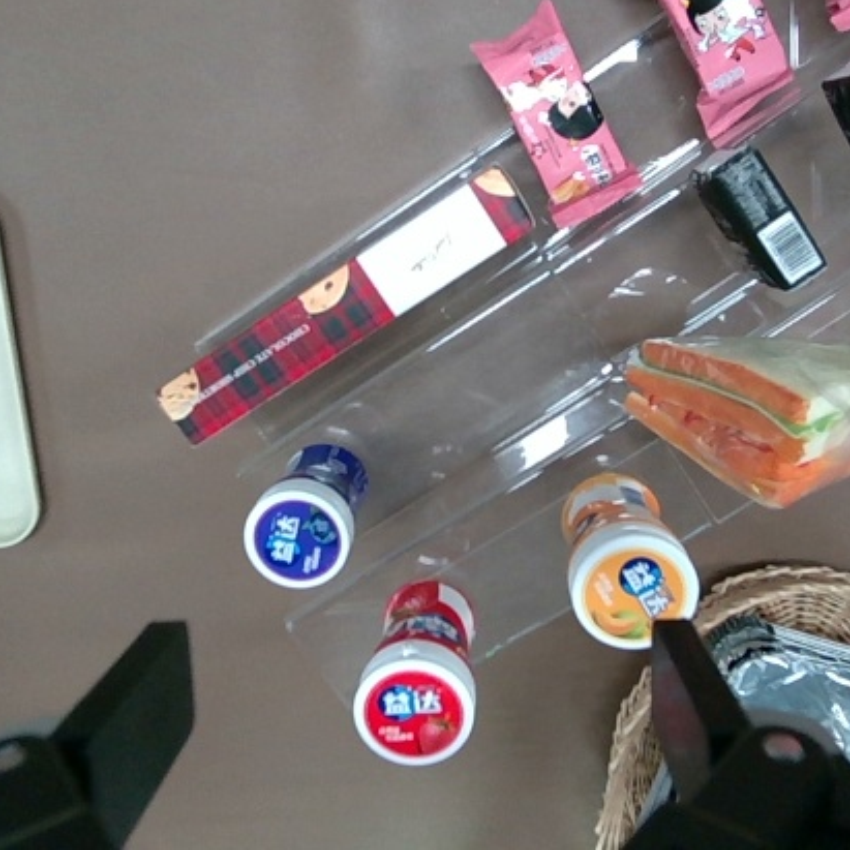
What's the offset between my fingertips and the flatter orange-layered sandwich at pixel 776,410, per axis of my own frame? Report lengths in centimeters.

Approximately 12.3 centimetres to the right, 1.2 centimetres up and 15.4 centimetres forward.

